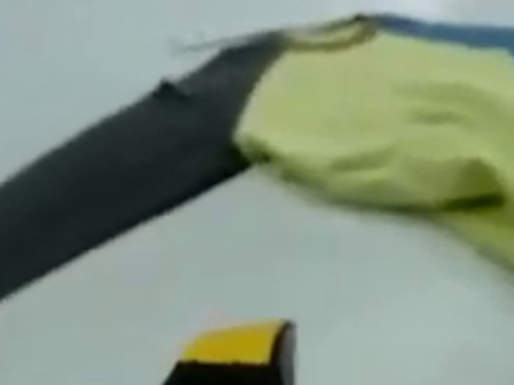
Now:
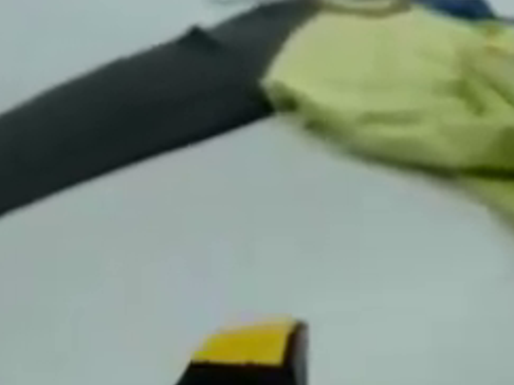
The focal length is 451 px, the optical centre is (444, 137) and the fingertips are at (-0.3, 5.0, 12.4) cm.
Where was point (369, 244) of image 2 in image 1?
[355, 292]
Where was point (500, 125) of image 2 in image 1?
[468, 157]
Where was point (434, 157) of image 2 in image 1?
[410, 197]
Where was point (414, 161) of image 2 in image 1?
[392, 203]
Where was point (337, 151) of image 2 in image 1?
[315, 200]
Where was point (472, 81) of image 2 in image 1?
[442, 110]
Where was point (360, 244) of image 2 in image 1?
[346, 293]
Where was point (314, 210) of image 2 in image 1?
[298, 263]
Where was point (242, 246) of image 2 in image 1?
[234, 306]
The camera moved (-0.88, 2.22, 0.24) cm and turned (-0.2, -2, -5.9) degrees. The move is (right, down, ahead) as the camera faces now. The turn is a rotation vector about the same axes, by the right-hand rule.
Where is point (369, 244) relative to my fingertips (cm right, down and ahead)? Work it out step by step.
Match in image 1: (355, 292)
Lens distortion: too large to triangulate
Depth ≈ 22.5 cm
Right of the camera ≈ -3.9 cm
Down from the camera ≈ 5.5 cm
From the fingertips = (right, down, depth) − fingertips = (-3.9, 5.5, 22.5) − (-0.3, 5.0, 12.4) = (-3.6, 0.5, 10.1) cm
Between the fingers? no
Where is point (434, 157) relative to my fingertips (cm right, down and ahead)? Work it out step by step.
Match in image 1: (410, 197)
Lens distortion: small
With the camera's turn undone = (410, 197) rotated by (0.2, 2, 5.9) degrees = (420, 192)
Parallax in y = 192 − 157 = 35 px
Pixels from centre = 192 − 137 = 55 px
Depth = (focal length × move down − pixels from centre × move ahead) ÷ parallax = (451 × 2.22 − 55 × 0.24) ÷ 35 = (1001.22 − 13.2) ÷ 35 = 988.02 ÷ 35 = 28.2 cm
Right of the camera = (x − centre x) × depth ÷ focal length = (434 − 444) × 28.2 ÷ 451 = -0.6 cm
Down from the camera = (y − centre y) × depth ÷ focal length = (157 − 137) × 28.2 ÷ 451 = 1.3 cm
From the fingertips = (right, down, depth) − fingertips = (-0.6, 1.3, 28.2) − (-0.3, 5.0, 12.4) = (-0.3, -3.7, 15.8) cm
Between the fingers? no
